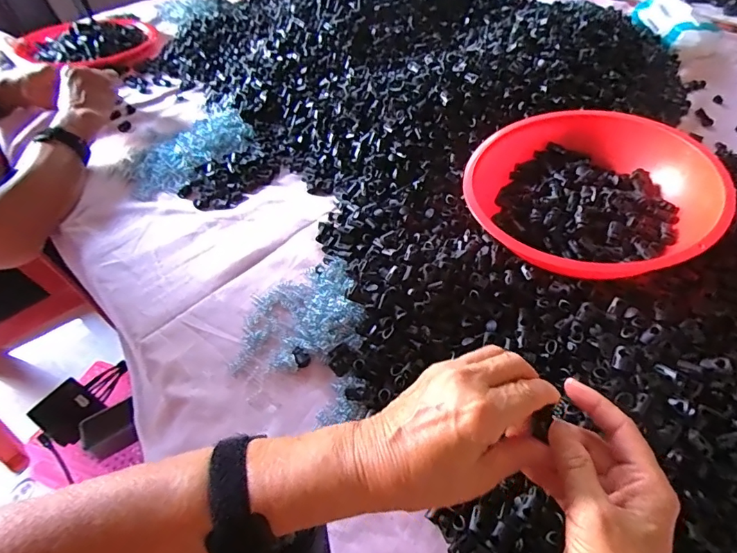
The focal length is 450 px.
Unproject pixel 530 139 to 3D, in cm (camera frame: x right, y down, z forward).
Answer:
(20.1, -17.0, 53.1)

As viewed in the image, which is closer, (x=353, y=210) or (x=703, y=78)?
(x=353, y=210)

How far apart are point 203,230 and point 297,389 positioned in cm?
26.4

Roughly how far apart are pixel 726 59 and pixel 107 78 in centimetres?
105.5

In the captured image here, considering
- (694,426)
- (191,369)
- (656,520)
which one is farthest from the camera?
(191,369)

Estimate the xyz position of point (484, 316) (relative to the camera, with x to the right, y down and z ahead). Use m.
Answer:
(0.113, 0.037, 0.429)

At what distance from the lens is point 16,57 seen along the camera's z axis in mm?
854

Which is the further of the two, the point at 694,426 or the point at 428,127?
the point at 428,127

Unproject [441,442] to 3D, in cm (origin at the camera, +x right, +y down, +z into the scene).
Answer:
(4.3, 9.5, 26.3)

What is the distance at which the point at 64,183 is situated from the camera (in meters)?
0.642

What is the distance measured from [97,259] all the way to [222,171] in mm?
188

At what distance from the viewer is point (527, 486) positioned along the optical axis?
34.3 cm

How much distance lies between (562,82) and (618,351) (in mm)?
383

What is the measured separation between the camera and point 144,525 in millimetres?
262

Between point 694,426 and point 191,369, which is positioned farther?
point 191,369

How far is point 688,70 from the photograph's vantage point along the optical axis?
734mm

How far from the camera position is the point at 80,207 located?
24.64 inches

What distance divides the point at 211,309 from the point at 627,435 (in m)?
0.406

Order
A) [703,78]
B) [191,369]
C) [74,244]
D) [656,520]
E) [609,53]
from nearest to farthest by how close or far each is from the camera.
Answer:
[656,520], [191,369], [74,244], [609,53], [703,78]

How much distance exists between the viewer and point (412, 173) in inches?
21.83

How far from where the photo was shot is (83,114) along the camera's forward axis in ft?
2.154

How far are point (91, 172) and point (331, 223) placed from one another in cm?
39.1

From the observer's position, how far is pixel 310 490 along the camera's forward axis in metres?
0.269
